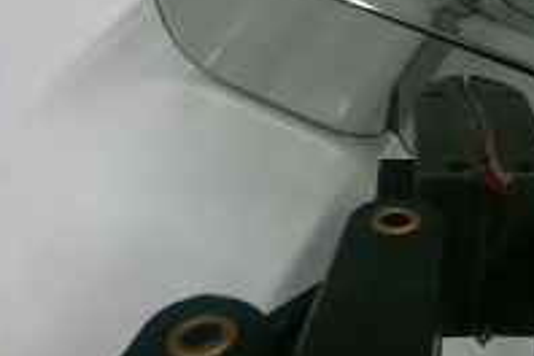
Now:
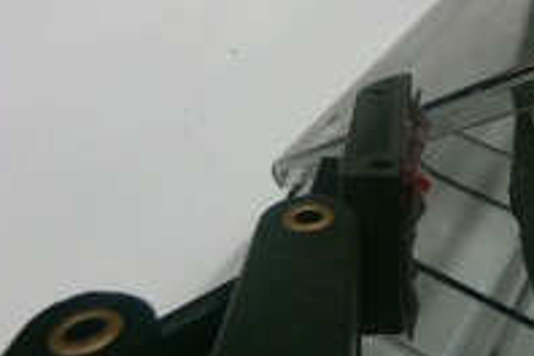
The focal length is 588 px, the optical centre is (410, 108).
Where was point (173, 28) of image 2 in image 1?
out of view
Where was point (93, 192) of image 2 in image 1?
out of view
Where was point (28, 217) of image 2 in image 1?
out of view
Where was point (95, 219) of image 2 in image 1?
out of view
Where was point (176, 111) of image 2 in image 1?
out of view
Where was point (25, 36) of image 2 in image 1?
out of view
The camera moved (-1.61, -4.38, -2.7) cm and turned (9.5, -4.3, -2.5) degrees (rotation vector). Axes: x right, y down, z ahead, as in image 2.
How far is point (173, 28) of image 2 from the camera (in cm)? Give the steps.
Same point in image 1: out of view, so can't triangulate
Depth: about 27.1 cm
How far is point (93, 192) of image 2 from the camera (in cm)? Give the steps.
Same point in image 1: out of view, so can't triangulate
Depth: about 20.1 cm
